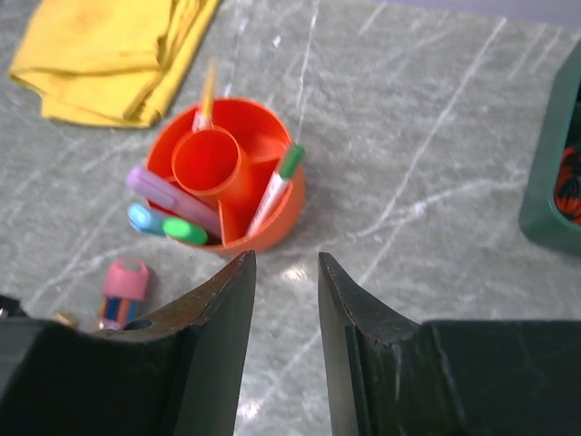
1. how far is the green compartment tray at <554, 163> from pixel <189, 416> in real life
33.7 centimetres
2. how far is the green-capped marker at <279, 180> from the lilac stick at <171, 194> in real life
10.3 centimetres
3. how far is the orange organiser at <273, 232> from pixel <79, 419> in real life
29.9 centimetres
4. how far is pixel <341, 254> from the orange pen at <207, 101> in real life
20.5 centimetres
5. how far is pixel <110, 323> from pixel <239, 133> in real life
24.0 centimetres
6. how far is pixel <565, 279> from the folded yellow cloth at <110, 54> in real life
59.5 centimetres
